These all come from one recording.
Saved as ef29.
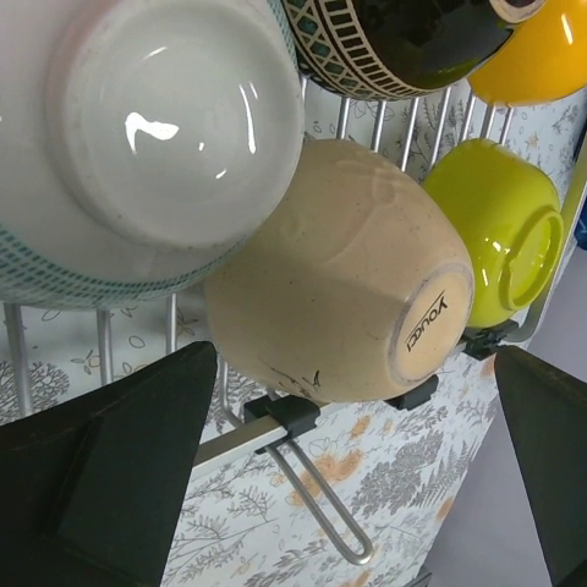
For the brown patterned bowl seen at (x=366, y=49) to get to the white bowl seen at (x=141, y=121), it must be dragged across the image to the left.
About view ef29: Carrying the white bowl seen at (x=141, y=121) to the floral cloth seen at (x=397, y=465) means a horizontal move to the right in the frame.
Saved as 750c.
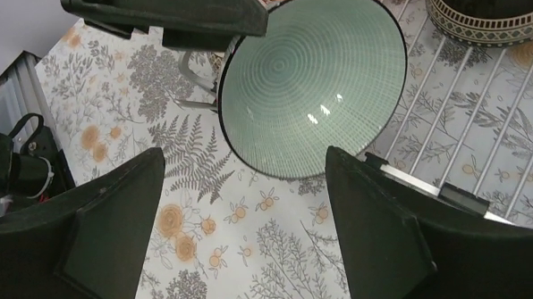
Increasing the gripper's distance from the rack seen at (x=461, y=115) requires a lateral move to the left.
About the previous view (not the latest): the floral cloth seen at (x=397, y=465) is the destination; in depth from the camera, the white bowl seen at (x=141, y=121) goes farther
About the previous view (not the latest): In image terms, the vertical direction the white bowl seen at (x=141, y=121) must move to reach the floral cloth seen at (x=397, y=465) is down.
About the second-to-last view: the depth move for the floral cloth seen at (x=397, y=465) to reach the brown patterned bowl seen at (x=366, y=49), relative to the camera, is closer
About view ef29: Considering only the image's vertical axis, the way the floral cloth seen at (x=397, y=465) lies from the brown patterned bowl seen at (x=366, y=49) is down.
